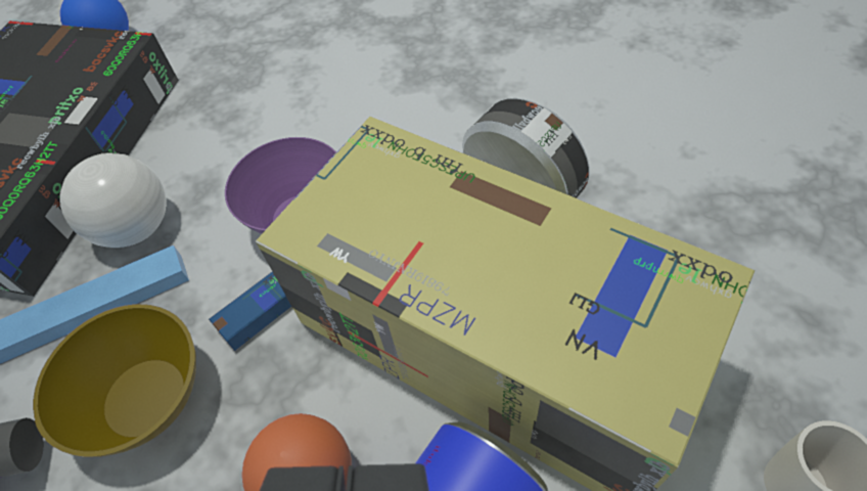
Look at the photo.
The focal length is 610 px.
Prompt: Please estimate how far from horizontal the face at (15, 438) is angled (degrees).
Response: 89 deg

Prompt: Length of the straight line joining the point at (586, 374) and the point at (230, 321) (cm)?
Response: 23 centimeters

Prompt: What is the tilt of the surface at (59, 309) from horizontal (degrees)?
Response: 0 deg

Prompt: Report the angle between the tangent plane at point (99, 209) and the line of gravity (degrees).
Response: 40 deg

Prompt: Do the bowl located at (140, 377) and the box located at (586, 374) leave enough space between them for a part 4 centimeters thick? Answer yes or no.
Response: yes

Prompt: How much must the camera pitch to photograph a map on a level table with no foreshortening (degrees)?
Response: 35 deg

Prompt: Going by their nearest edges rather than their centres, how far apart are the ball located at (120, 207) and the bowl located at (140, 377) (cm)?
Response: 6 centimeters

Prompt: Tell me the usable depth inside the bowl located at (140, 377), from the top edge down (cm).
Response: 4 centimeters

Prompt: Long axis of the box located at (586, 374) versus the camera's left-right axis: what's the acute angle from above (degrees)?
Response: 32 deg

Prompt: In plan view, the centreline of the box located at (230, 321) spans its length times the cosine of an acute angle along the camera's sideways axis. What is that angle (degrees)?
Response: 43 deg

